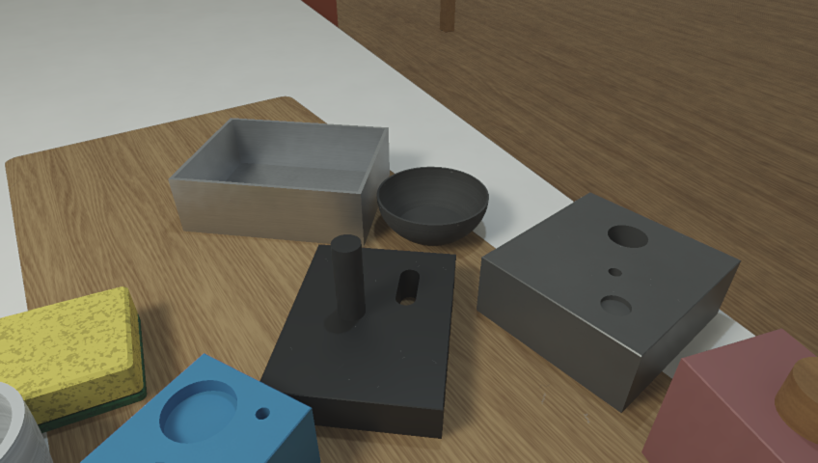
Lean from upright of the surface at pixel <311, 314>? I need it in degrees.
About 90 degrees
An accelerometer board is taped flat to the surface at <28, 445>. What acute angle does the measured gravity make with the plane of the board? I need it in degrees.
About 2 degrees
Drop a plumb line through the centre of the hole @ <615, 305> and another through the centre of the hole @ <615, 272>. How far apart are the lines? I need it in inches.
About 1 inch
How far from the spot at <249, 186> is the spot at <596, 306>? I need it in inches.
About 10 inches
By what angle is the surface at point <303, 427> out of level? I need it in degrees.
About 90 degrees
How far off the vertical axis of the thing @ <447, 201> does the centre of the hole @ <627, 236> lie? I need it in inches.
About 5 inches
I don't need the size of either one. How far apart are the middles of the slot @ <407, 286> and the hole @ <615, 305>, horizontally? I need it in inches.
About 5 inches
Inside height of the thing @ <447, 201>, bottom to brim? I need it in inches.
About 1 inch
